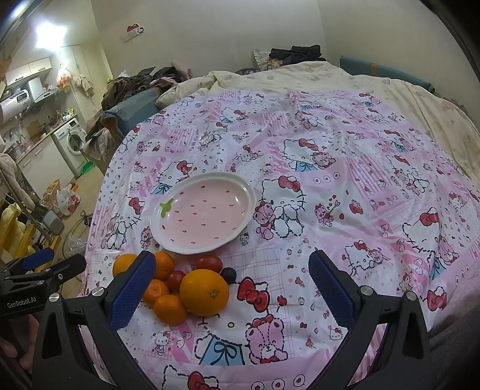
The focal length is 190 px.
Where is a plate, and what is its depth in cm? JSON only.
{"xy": [246, 185], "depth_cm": 34.7}
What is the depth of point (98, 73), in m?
2.029
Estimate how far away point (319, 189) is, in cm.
32.0
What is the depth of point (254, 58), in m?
1.280
